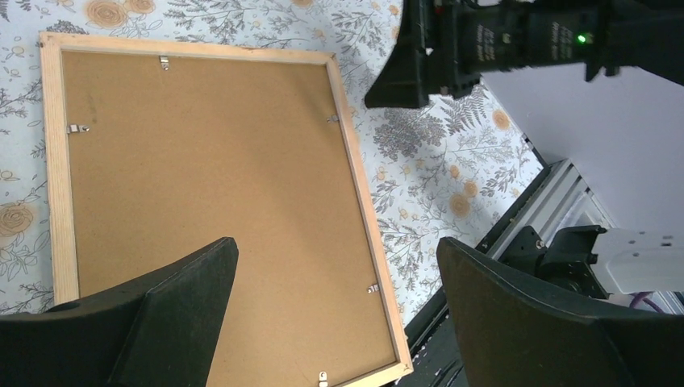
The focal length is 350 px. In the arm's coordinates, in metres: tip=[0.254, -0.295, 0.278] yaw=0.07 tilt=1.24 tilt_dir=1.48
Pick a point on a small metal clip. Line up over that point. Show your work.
Small metal clip: pixel (74, 128)
Spot straight below the gripper: (240, 286)
Offset right in the picture ≈ -0.183 m
Offset up in the picture ≈ 0.151 m
Picture right, in the arm's axes = (cos(yaw), sin(yaw)) = (cos(0.07), sin(0.07)) = (0.998, 0.070)
Picture up, in the arm's axes = (-sin(yaw), cos(yaw)) = (-0.070, 0.998)
Move = offset right × picture right + offset up × picture up = -0.183 × (0.998, 0.070) + 0.151 × (-0.070, 0.998) = (-0.193, 0.138) m
New position = tip + move = (0.254, -0.295) + (-0.193, 0.138) = (0.061, -0.157) m
Length of the move = √((-0.193)² + 0.138²) = 0.237 m
Already lined up (within 0.02 m)? 0.237 ≥ 0.02, so no
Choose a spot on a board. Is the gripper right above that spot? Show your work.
Board: pixel (214, 156)
Spot straight below the gripper: (240, 286)
Offset right in the picture ≈ -0.045 m
Offset up in the picture ≈ 0.145 m
Picture right, in the arm's axes = (cos(yaw), sin(yaw)) = (cos(0.07), sin(0.07)) = (0.998, 0.070)
Picture up, in the arm's axes = (-sin(yaw), cos(yaw)) = (-0.070, 0.998)
Move = offset right × picture right + offset up × picture up = -0.045 × (0.998, 0.070) + 0.145 × (-0.070, 0.998) = (-0.055, 0.142) m
New position = tip + move = (0.254, -0.295) + (-0.055, 0.142) = (0.199, -0.153) m
Length of the move = √((-0.055)² + 0.142²) = 0.152 m
Lined up (within 0.02 m)? 0.152 ≥ 0.02, so no
